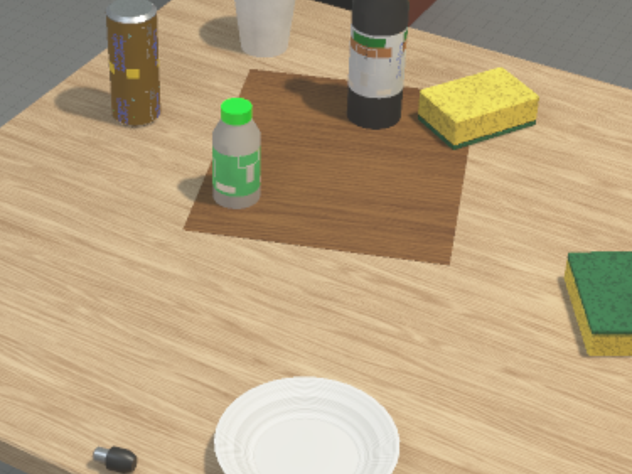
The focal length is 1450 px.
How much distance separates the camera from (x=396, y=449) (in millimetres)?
1161

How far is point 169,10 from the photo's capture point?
1771 millimetres

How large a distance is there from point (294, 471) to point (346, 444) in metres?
0.05

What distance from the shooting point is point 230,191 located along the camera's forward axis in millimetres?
1435

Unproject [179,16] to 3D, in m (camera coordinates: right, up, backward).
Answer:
(-0.167, 0.270, -1.762)

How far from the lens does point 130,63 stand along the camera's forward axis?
4.951ft

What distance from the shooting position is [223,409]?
1222 mm

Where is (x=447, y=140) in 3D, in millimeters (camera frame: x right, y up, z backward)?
(140, 102, -1547)

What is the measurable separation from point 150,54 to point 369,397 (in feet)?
1.63

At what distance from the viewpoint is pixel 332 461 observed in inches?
46.18

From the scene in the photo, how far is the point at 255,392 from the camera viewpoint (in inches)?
47.61

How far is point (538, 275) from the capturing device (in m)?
1.38
